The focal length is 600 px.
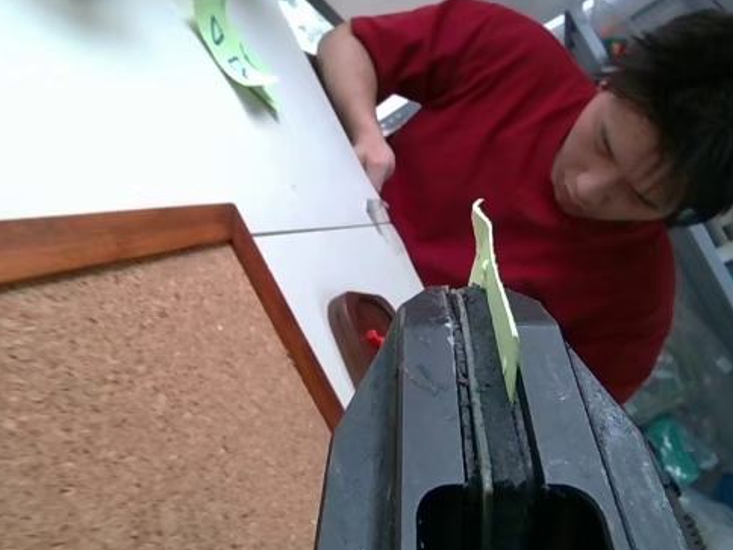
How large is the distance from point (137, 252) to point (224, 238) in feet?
0.220

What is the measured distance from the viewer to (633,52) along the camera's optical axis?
58.4 centimetres

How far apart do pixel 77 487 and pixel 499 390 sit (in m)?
0.134

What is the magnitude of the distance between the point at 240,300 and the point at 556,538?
0.735ft

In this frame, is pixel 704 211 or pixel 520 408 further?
pixel 704 211

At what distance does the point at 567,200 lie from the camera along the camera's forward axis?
743 millimetres

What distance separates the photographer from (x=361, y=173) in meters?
0.704

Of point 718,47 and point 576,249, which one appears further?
point 576,249

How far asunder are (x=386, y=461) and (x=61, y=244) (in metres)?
0.162

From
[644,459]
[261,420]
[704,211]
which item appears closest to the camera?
[644,459]

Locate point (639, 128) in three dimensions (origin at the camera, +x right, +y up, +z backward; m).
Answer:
(0.279, 0.150, -0.588)

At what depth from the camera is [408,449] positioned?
2.43 inches

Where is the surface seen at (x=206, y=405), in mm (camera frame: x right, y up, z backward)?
(-56, -46, -217)

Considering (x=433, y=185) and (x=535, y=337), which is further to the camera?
(x=433, y=185)

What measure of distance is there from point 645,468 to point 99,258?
0.185 m

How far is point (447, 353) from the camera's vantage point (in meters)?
0.073

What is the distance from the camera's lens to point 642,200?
0.638m

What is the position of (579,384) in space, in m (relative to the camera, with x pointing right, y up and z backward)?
(0.025, -0.013, -0.069)

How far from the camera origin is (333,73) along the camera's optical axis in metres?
0.792

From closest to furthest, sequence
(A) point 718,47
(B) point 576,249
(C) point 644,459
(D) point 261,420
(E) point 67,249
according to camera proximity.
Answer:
(C) point 644,459 → (E) point 67,249 → (D) point 261,420 → (A) point 718,47 → (B) point 576,249

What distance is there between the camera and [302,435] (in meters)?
0.260

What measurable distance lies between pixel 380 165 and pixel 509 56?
0.778 ft

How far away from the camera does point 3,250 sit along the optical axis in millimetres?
171
